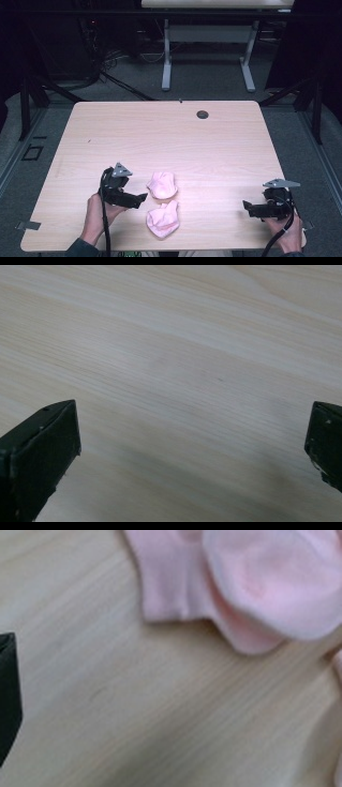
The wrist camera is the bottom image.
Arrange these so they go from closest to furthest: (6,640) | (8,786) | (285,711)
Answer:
1. (6,640)
2. (8,786)
3. (285,711)

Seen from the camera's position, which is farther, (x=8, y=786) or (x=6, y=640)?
(x=8, y=786)

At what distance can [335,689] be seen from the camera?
0.173 metres

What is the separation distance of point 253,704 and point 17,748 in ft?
0.304

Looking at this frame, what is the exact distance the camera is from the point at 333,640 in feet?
0.591

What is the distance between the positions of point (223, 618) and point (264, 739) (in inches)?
1.96

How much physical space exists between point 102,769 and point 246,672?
0.227 ft

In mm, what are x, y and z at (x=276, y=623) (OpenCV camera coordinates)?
(39, -13, 153)

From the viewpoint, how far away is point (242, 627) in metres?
0.163

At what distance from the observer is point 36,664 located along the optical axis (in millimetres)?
160

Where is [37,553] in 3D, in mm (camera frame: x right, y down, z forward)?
(-60, -47, 176)

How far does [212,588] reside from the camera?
16.2cm

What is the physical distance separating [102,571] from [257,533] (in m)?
0.069

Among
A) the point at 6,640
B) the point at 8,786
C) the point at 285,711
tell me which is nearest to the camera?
the point at 6,640

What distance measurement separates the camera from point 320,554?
6.95 inches

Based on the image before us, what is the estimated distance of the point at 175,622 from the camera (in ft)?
0.569

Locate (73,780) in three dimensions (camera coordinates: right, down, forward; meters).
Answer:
(-0.036, 0.044, 0.148)

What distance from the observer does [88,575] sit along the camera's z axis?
17.5 centimetres

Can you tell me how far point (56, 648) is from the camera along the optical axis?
16.3 centimetres

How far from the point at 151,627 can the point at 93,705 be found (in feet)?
0.133

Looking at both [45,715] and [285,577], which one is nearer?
[45,715]

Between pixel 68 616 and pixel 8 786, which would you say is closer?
pixel 8 786

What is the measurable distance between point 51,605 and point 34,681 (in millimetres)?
34
